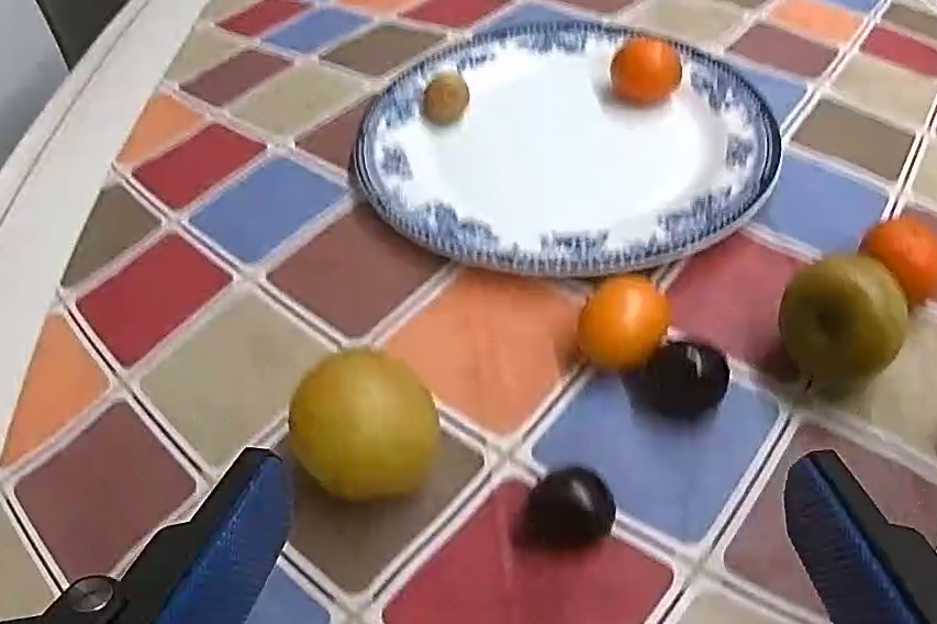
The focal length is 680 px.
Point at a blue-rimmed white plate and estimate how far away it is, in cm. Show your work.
Position in the image: (548, 178)
Edges: (360, 134), (781, 161)
Apparent span = √((781 − 360)² + (161 − 134)²) = 422 px
True span ≈ 21.8 cm
Depth = focal length × true span / apparent span = 680 × 21.8 / 422 = 35.1 cm
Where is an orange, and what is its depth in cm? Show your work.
Position in the image: (622, 322)
Edges: (623, 276), (623, 369)
Apparent span = 369 − 276 = 93 px
True span ≈ 3.4 cm
Depth = focal length × true span / apparent span = 680 × 3.4 / 93 = 24.9 cm
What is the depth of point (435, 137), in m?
0.358
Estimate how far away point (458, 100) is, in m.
0.361
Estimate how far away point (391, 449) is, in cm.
19.5
